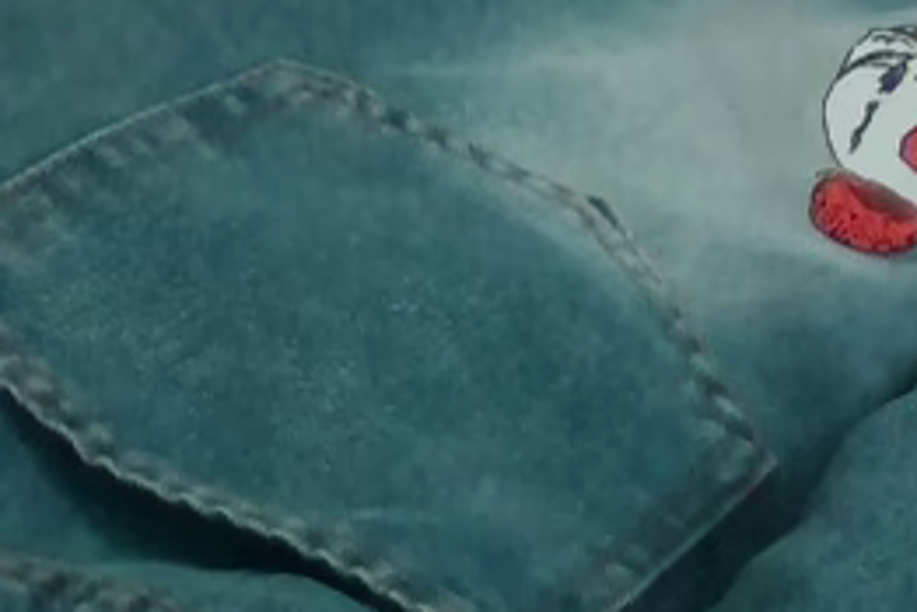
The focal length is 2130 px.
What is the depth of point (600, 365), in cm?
34.5
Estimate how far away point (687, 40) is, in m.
0.423
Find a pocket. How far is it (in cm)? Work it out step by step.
Location: (292, 312)
Opposite edges: (24, 174), (714, 523)
Apparent size = √((714 − 24)² + (523 − 174)²) = 773 px
Physical size ≈ 12.0 cm
Depth = focal length × physical size / apparent size = 2130 × 12.0 / 773 = 33.1 cm
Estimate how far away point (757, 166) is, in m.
0.402
